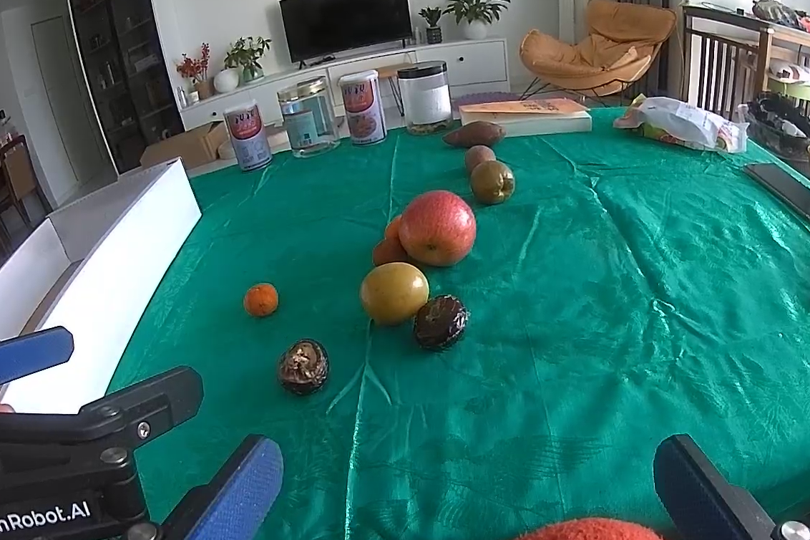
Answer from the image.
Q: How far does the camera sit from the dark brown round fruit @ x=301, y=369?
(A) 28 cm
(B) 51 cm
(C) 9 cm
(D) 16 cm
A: A
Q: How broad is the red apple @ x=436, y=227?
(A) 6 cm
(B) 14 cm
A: A
